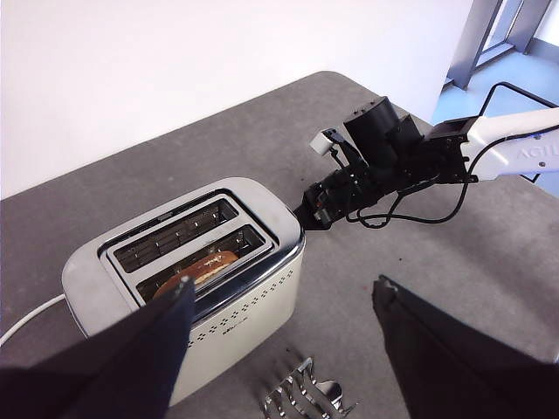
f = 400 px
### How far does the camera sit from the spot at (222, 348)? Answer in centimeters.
46.0 centimetres.

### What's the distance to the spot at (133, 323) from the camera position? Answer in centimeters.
9.7 centimetres.

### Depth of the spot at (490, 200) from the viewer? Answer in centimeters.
79.6 centimetres.

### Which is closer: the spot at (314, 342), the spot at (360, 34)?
The spot at (314, 342).

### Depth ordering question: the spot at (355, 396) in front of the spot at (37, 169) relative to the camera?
Yes.

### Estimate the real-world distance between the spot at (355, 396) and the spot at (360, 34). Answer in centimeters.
100.2 centimetres.

